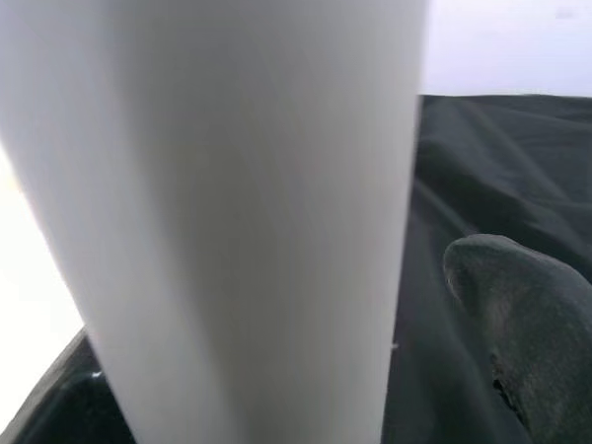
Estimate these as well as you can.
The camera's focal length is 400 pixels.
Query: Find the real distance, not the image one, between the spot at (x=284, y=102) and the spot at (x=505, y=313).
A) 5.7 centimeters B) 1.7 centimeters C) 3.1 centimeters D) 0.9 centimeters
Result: A
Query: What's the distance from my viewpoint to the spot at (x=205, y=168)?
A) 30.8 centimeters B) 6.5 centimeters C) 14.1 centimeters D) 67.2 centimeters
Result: B
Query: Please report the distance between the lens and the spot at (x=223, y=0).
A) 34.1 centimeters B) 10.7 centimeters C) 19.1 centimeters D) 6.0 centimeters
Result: D
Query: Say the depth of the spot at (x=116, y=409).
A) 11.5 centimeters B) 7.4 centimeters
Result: B
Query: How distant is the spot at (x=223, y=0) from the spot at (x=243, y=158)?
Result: 2.4 centimeters.
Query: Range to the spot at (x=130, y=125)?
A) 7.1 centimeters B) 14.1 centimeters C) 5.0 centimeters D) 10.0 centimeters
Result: A
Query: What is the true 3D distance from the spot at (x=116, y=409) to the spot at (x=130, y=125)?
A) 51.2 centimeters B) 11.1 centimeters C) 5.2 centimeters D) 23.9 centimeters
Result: C
